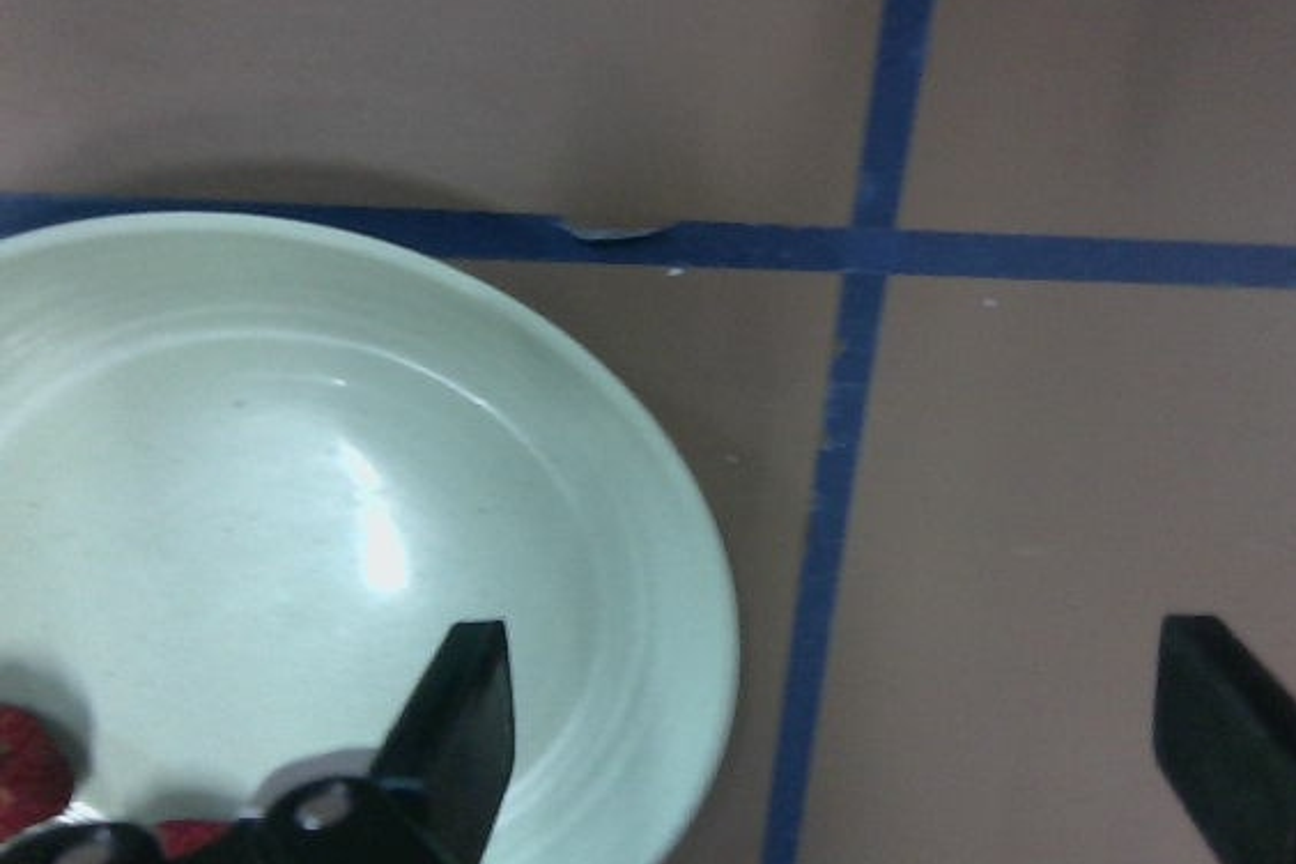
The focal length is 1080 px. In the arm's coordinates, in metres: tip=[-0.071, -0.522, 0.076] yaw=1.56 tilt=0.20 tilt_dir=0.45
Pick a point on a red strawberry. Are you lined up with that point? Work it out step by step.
Red strawberry: at (37, 777)
Spot straight below the gripper: (784, 438)
Error right in the picture: about -0.153 m
Error up in the picture: about -0.056 m
Picture right, in the arm's axes = (cos(yaw), sin(yaw)) = (cos(1.56), sin(1.56)) = (0.011, 1.000)
Picture up, in the arm's axes = (-sin(yaw), cos(yaw)) = (-1.000, 0.011)
Move = error right * picture right + error up * picture up = -0.153 * (0.011, 1.000) + (-0.056) * (-1.000, 0.011) = (0.054, -0.154) m
Goal = tip + move = (-0.071, -0.522) + (0.054, -0.154) = (-0.017, -0.676) m
Distance to move = sqrt(0.054^2 + (-0.154)^2) = 0.163 m
Lined up (within 0.02 m)? 0.163 >= 0.02, so no
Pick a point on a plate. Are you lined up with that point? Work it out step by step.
Plate: at (299, 449)
Spot straight below the gripper: (784, 438)
Error right in the picture: about -0.096 m
Error up in the picture: about 0.005 m
Picture right, in the arm's axes = (cos(yaw), sin(yaw)) = (cos(1.56), sin(1.56)) = (0.011, 1.000)
Picture up, in the arm's axes = (-sin(yaw), cos(yaw)) = (-1.000, 0.011)
Move = error right * picture right + error up * picture up = -0.096 * (0.011, 1.000) + 0.005 * (-1.000, 0.011) = (-0.006, -0.096) m
Goal = tip + move = (-0.071, -0.522) + (-0.006, -0.096) = (-0.077, -0.618) m
Distance to move = sqrt((-0.006)^2 + (-0.096)^2) = 0.096 m
Lined up (within 0.02 m)? 0.096 >= 0.02, so no
